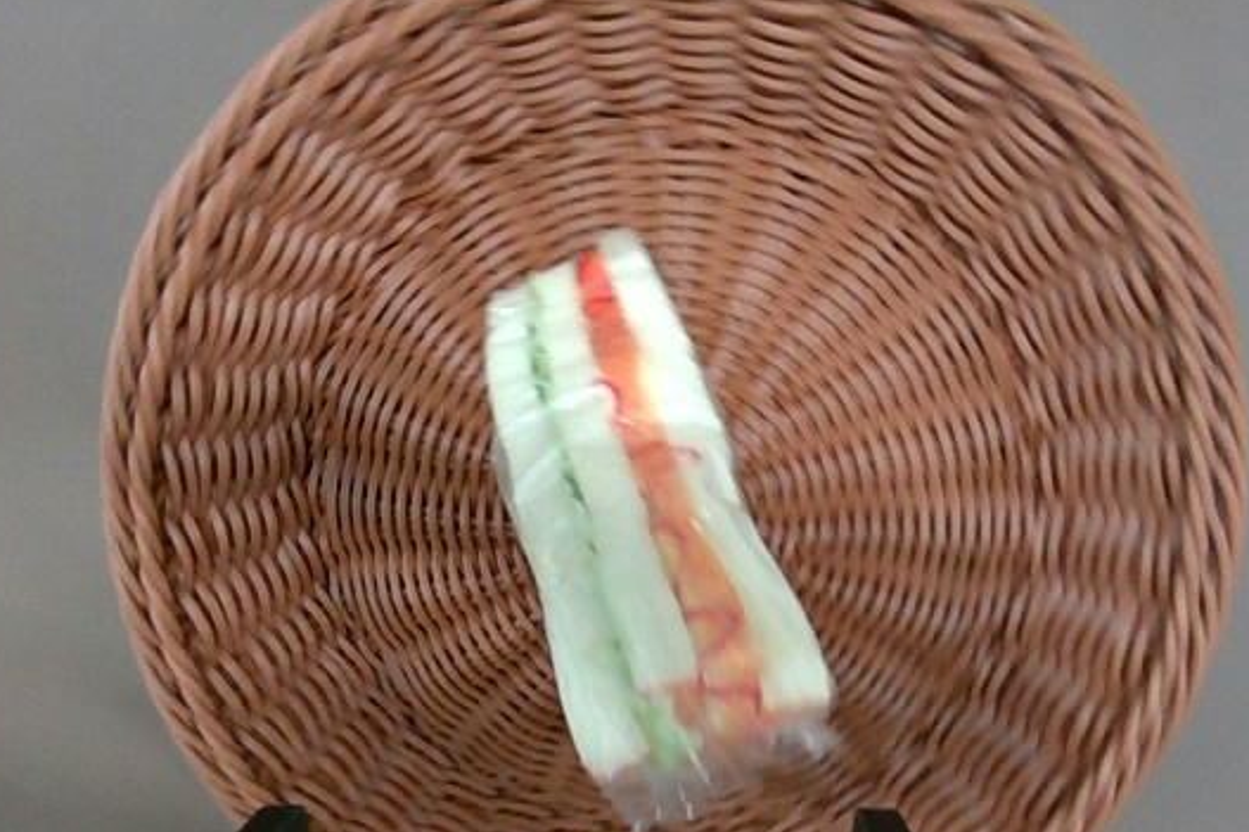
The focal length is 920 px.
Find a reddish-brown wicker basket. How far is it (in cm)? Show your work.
Position in the image: (250, 306)
Opposite edges: (103, 484), (1247, 484)
Size in the image = 1247 − 103 = 1144 px
Physical size ≈ 29.3 cm
Depth = focal length × physical size ÷ size in the image = 920 × 29.3 ÷ 1144 = 23.6 cm
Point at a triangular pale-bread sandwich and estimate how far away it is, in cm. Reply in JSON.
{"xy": [648, 541], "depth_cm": 17.9}
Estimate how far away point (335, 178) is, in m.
0.24
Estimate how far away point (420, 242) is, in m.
0.27
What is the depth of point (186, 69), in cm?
27.1
